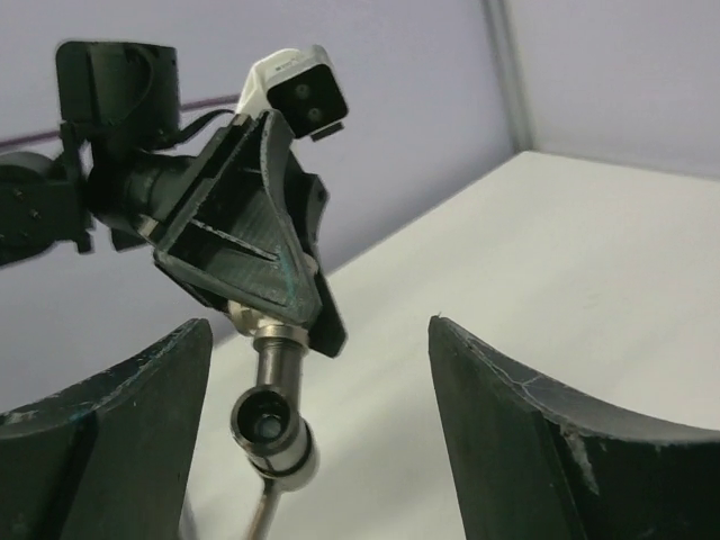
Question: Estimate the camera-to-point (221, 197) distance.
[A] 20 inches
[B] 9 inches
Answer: B

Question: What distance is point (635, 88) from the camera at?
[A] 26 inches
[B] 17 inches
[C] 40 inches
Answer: A

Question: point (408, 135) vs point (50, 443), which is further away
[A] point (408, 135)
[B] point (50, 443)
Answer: A

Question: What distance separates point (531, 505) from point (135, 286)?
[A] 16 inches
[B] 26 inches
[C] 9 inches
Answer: B

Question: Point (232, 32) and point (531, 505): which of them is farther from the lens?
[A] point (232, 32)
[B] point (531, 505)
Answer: A

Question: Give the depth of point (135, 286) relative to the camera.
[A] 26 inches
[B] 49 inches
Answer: A

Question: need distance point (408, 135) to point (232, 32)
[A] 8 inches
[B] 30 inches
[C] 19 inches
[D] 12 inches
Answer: D

